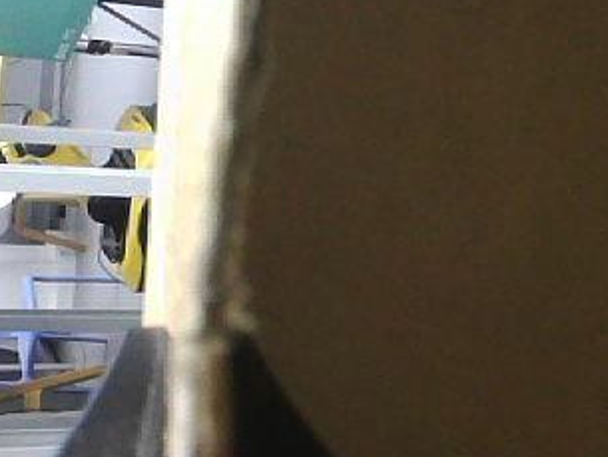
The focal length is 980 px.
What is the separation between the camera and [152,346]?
10.8cm

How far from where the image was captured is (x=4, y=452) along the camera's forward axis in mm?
2161

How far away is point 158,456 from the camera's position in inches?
3.53

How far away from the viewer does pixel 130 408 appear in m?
0.095

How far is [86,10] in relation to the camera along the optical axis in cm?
309.0

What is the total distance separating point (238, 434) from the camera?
9.1 cm

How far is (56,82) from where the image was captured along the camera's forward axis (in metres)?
5.166

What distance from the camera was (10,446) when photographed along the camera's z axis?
7.159 ft
